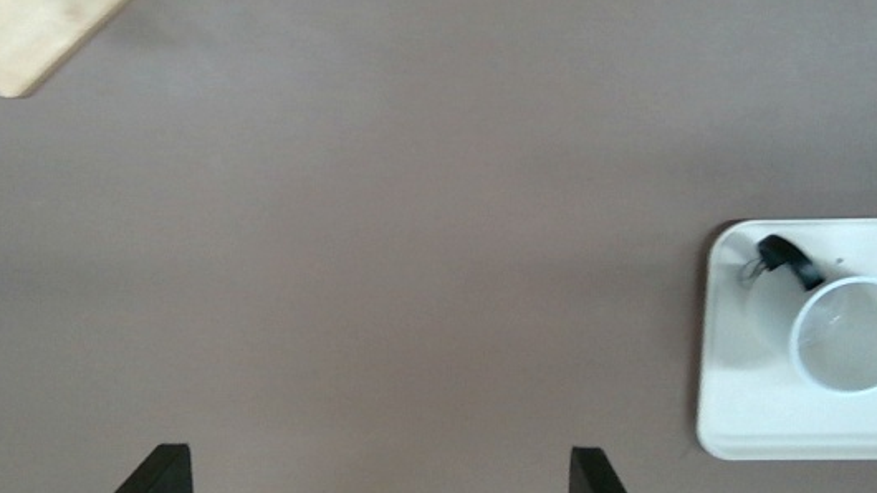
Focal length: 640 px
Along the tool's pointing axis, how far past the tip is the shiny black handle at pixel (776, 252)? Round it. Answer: Moving straight along its axis, the tool tip reaches the level of the shiny black handle at pixel (776, 252) after 33 cm.
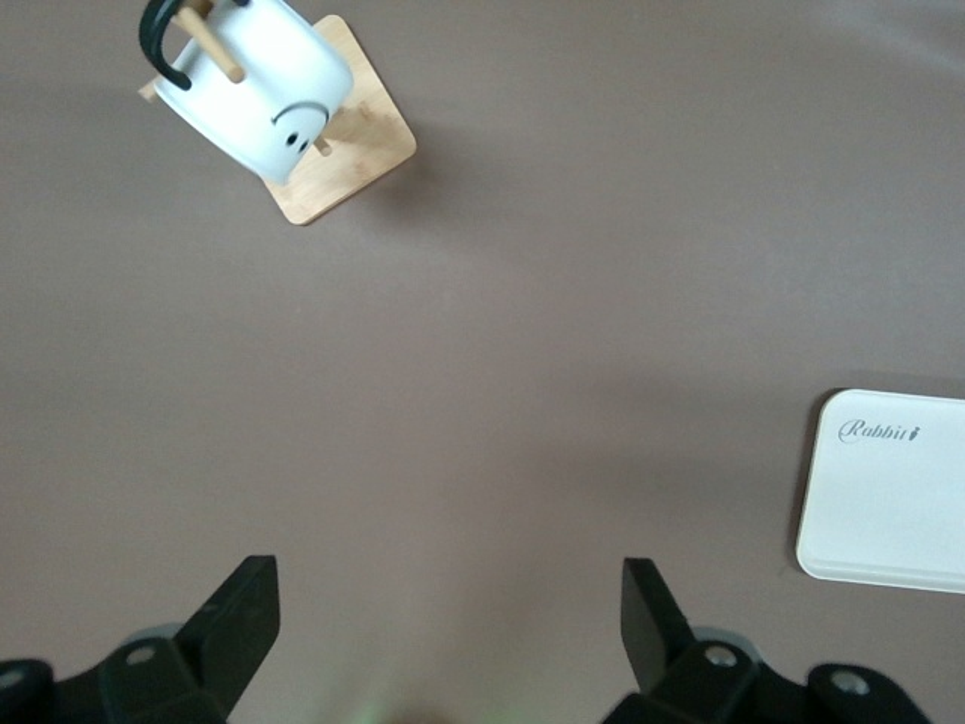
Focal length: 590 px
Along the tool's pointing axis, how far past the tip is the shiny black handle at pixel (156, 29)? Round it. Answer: Moving straight along its axis, the tool tip reaches the level of the shiny black handle at pixel (156, 29) after 16 cm.
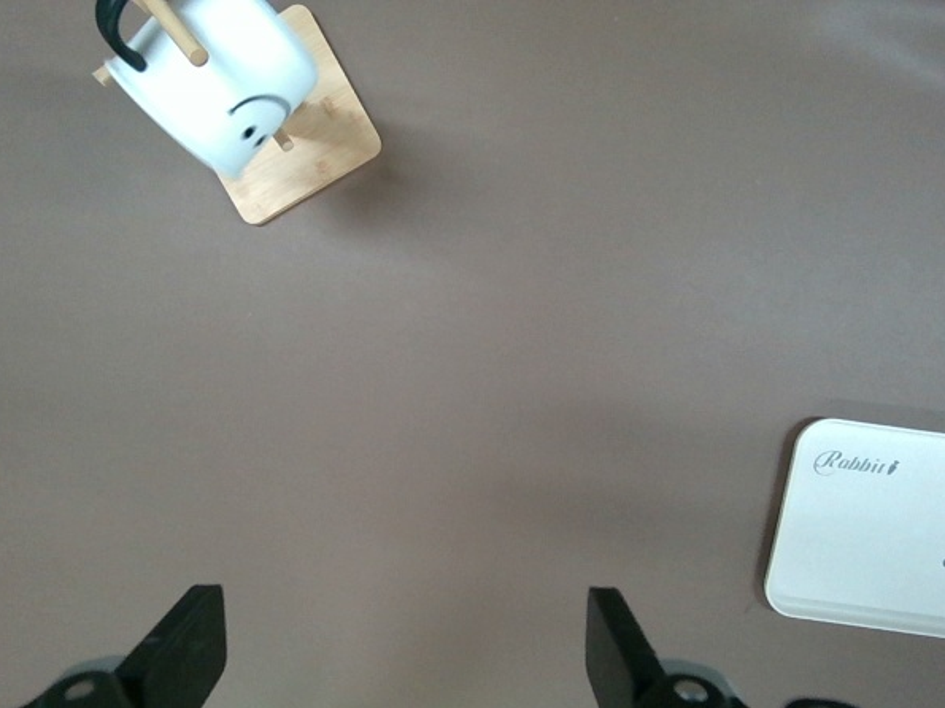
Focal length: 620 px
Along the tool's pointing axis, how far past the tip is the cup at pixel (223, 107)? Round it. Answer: Moving straight along its axis, the tool tip reaches the level of the cup at pixel (223, 107) after 19 cm.
